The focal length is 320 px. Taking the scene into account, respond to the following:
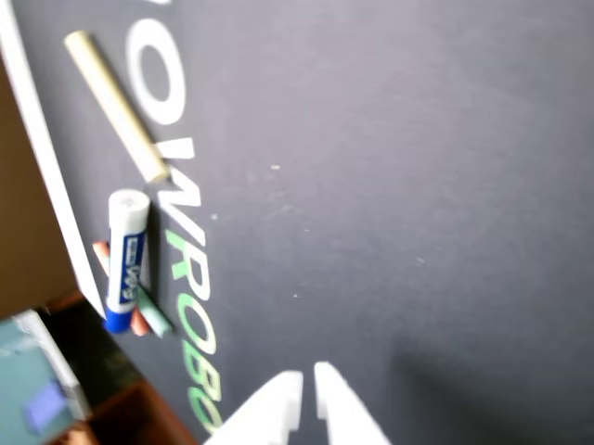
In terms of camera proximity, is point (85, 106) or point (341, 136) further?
point (85, 106)

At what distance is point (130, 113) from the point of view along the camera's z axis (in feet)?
0.483

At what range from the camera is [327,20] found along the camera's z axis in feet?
0.245

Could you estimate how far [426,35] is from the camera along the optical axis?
0.063 metres

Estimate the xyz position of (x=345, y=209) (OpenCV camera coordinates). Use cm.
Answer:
(1.4, -0.5, 9.0)

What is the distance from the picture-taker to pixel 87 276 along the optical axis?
1.107ft

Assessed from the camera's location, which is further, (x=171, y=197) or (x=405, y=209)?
(x=171, y=197)

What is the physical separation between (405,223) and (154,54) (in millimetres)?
113

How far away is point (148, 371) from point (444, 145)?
0.320m

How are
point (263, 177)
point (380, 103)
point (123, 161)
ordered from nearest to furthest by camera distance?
point (380, 103)
point (263, 177)
point (123, 161)

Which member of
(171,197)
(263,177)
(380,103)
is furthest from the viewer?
(171,197)

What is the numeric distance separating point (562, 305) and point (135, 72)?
163 millimetres

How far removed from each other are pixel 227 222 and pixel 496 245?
0.094m

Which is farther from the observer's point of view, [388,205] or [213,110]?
[213,110]

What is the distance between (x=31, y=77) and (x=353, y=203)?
0.286 meters

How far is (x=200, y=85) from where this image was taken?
0.367 feet

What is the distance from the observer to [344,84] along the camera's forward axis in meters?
0.077

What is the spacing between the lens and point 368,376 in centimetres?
10.7

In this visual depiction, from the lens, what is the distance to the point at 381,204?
3.22 inches

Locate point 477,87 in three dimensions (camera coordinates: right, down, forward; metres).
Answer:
(0.034, -0.026, 0.060)

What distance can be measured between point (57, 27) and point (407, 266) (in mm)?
221

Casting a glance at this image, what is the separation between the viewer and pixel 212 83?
10.7 cm

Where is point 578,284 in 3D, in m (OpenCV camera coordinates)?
(0.054, 0.011, 0.060)
